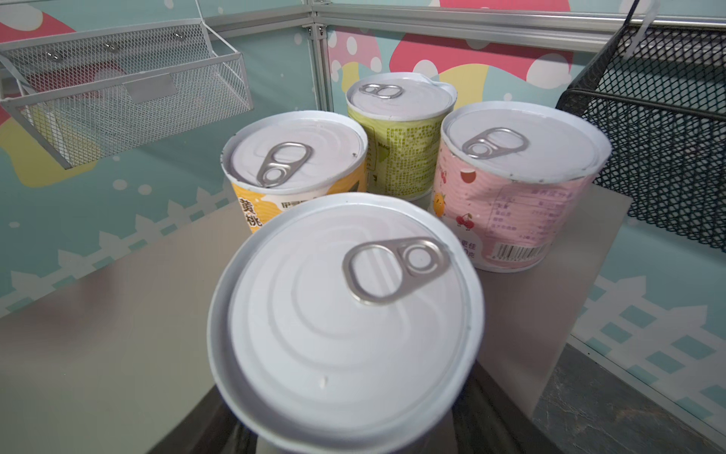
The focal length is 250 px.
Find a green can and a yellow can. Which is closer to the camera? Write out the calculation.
Green can: pixel (399, 104), depth: about 16.6 cm
Yellow can: pixel (293, 158), depth: about 12.7 cm
Depths: 12.7 < 16.6
Answer: yellow can
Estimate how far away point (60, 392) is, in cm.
11.2
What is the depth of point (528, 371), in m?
0.11
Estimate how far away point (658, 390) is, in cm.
40.9
